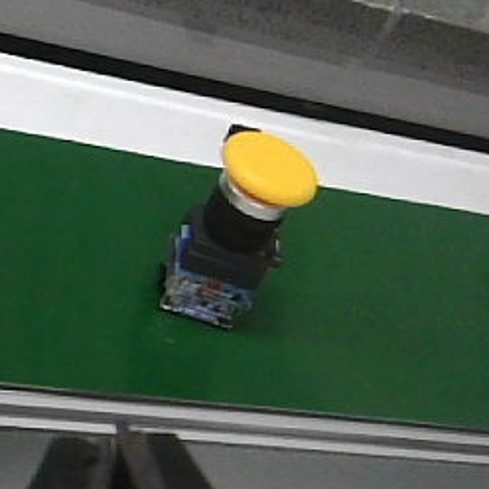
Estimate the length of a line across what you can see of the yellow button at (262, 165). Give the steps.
Real size ≈ 3.8 cm
Edges: (223, 146), (314, 192)
Apparent size = √((314 - 223)² + (192 - 146)²) = 102 px
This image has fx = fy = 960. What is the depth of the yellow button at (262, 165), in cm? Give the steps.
Distance = focal length · real size / apparent size = 960 · 3.8 / 102 = 35.8 cm
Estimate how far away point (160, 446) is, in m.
0.115
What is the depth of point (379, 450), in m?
0.398
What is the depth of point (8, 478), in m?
0.399
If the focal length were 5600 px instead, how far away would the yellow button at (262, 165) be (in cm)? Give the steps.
Distance = focal length · real size / apparent size = 5600 · 3.8 / 102 = 208.6 cm
